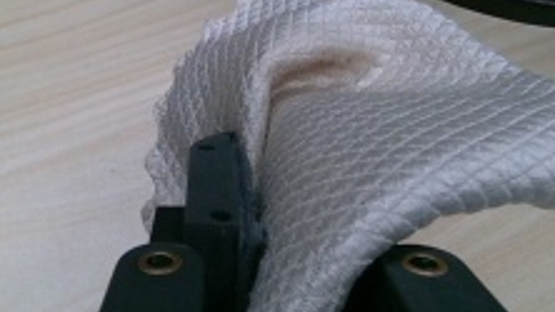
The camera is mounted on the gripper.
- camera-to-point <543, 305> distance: 20.3 centimetres.
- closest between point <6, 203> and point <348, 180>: Point <348, 180>.
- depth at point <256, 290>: 8.2 centimetres.
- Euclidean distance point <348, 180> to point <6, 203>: 16.4 centimetres.
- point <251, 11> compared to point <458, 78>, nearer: Point <458, 78>.
